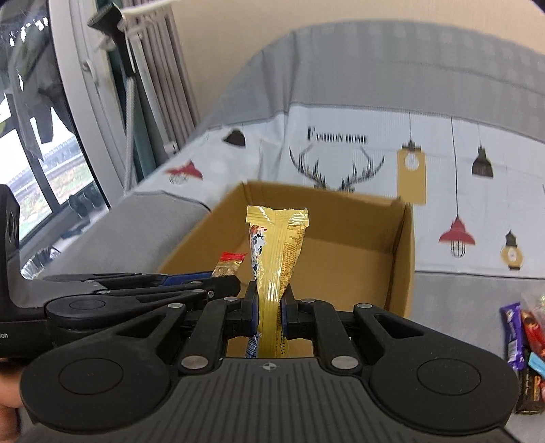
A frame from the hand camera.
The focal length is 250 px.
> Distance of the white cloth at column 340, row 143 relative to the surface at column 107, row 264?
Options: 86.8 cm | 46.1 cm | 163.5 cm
46.1 cm
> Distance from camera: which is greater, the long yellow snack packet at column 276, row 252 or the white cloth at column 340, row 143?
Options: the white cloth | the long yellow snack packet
the white cloth
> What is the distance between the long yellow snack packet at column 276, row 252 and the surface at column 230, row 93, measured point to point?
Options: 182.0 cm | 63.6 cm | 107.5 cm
63.6 cm
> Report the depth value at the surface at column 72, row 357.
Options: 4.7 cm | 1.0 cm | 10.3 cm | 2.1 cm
4.7 cm
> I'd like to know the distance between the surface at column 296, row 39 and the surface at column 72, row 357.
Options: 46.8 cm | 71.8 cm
71.8 cm
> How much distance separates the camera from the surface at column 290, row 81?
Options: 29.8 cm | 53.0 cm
53.0 cm
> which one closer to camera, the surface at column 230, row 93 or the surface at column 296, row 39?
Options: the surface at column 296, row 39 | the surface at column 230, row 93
the surface at column 296, row 39
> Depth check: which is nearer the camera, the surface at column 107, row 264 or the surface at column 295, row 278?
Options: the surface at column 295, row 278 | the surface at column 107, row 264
the surface at column 107, row 264
